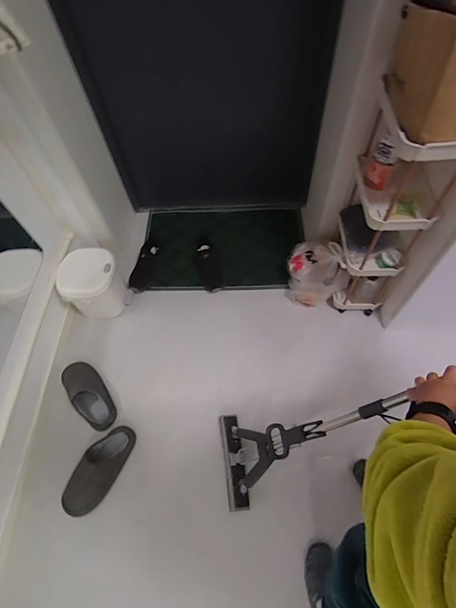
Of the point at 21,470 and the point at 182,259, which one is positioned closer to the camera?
the point at 21,470

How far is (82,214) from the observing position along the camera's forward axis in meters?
1.30

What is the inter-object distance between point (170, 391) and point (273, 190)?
1091 millimetres

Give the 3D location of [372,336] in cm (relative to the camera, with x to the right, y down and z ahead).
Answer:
(58.4, 13.1, 137.9)

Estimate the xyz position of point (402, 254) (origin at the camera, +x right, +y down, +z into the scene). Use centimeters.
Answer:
(56.4, -16.3, 109.6)

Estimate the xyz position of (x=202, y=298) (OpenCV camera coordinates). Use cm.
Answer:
(-11.2, -2.8, 147.8)

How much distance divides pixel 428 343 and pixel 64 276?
4.597ft

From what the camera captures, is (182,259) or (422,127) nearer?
(422,127)

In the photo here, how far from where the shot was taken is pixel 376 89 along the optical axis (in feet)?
2.91

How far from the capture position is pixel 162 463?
1.39 meters

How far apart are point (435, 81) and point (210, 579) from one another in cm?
154.6

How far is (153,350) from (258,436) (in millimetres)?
650

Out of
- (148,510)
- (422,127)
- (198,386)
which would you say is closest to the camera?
(422,127)

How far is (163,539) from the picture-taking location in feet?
4.09

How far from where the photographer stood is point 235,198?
5.696 ft

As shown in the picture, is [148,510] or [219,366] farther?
[219,366]

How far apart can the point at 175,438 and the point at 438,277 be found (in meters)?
1.18

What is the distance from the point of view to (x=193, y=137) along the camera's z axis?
1389 mm

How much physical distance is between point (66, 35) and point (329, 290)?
123.8 cm

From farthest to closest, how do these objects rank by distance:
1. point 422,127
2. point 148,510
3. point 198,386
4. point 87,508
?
point 198,386 > point 148,510 > point 87,508 > point 422,127

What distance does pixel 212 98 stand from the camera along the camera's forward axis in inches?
46.04

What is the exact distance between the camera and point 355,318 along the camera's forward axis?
1367 mm

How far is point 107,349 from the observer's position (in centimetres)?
140.7
